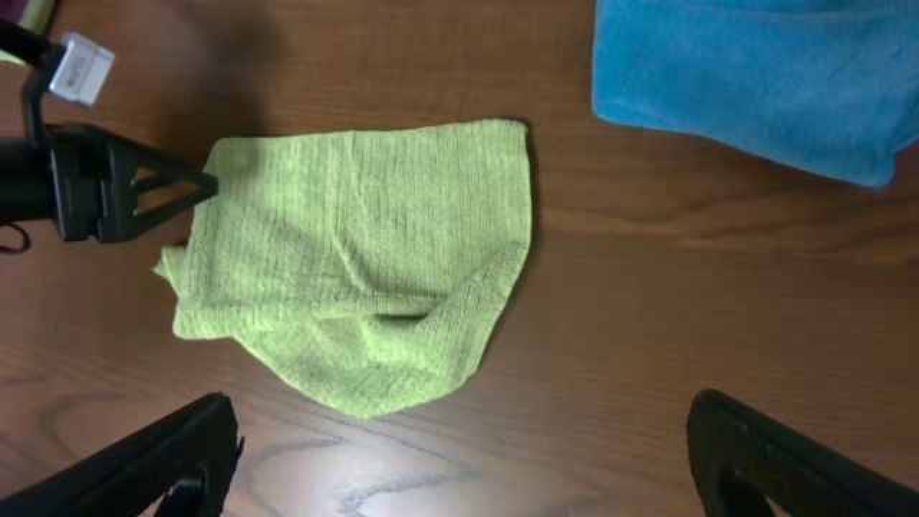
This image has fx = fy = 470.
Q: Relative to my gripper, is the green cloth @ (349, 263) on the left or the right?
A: left
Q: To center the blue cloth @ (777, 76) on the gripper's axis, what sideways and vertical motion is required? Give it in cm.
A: right 19, up 5
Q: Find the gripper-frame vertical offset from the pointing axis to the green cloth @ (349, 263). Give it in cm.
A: down 9
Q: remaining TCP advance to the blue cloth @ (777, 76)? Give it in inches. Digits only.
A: 9
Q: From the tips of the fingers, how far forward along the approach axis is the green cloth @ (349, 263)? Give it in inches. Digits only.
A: 10
